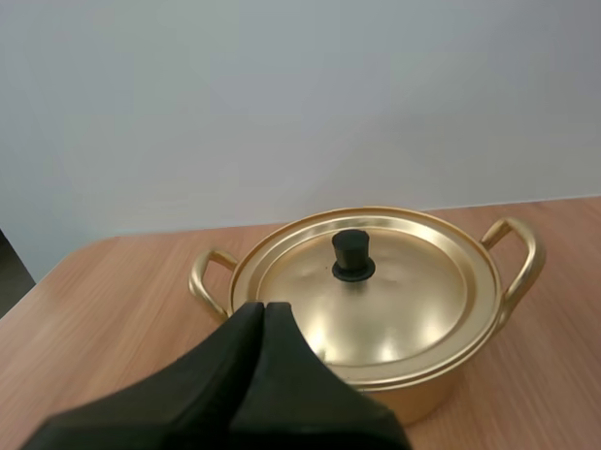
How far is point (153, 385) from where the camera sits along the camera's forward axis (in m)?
0.066

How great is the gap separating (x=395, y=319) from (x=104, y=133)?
0.366 m

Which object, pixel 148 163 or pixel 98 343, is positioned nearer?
pixel 98 343

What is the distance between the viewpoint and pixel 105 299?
38.4 cm

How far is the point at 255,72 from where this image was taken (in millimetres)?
360

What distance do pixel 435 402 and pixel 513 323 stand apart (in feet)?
0.330

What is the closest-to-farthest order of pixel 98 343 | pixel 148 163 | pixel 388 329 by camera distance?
pixel 388 329, pixel 98 343, pixel 148 163

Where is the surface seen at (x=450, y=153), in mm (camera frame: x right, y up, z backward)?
(159, 75, -394)

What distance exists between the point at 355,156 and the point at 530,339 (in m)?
0.233

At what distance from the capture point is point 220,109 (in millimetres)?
382

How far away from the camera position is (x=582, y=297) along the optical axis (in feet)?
0.943

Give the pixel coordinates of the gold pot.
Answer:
(433, 384)

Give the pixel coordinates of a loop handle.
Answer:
[520, 258]

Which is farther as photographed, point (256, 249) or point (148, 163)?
point (148, 163)

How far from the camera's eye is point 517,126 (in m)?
0.374

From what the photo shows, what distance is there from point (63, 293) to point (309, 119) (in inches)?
12.50

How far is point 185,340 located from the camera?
0.316 m

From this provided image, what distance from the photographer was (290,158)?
40.8 centimetres

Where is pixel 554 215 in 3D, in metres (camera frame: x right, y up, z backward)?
(0.264, 0.010, -0.383)

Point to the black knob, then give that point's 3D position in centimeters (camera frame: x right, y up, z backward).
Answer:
[352, 253], at (3.0, -1.6, -21.8)
